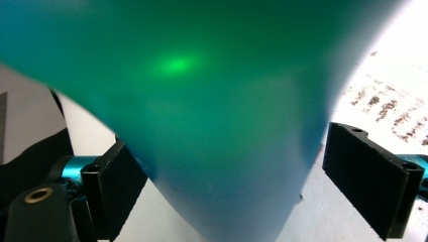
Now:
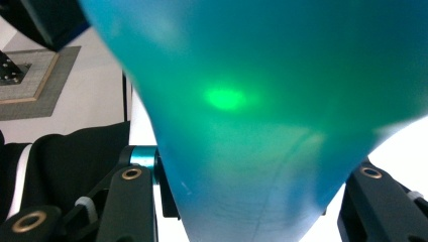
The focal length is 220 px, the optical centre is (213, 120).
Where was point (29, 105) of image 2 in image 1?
out of view
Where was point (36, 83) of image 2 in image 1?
out of view
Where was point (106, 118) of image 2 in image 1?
hidden
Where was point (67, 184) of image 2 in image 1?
hidden
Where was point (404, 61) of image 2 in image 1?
out of view
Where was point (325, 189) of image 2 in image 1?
on the gripper
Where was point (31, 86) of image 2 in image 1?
out of view
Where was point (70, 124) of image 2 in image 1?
hidden
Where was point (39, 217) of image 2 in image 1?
on the gripper
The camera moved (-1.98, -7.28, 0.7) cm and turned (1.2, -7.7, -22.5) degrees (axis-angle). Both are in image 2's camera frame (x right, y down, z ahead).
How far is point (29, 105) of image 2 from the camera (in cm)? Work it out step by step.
In image 1: out of view, so can't triangulate
Depth ≈ 111.3 cm
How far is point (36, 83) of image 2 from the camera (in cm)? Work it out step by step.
In image 1: out of view, so can't triangulate
Depth ≈ 118.7 cm
